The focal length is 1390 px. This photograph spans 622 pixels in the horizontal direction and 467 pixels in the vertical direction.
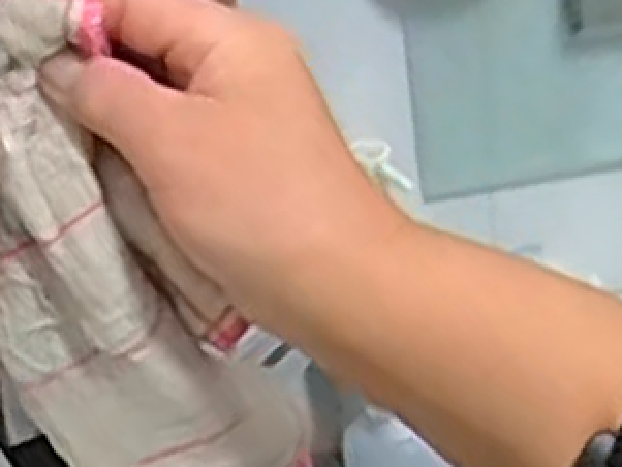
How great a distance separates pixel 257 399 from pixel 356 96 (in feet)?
1.204

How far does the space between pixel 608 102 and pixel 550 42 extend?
59 millimetres

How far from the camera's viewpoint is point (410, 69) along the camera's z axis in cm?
79.4

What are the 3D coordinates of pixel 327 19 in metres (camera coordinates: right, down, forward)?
(0.009, -0.121, 0.780)

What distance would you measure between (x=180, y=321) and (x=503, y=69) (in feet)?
1.325

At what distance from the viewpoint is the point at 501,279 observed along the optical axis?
0.377m

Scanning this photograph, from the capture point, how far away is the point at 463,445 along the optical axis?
1.270 feet

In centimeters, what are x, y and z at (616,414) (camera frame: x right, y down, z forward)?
(8.1, 4.7, 36.7)

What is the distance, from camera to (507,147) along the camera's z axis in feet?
2.699

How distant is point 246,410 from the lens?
0.464 m

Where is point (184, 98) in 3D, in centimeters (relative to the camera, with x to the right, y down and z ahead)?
(-3.5, -3.8, 38.9)

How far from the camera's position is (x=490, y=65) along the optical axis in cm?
79.4

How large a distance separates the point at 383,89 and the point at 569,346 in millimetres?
449

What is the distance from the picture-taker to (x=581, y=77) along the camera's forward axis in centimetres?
80.4

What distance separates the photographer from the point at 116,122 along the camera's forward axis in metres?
0.394

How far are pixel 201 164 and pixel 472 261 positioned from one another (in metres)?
0.078

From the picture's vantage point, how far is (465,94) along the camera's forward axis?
80.3 centimetres
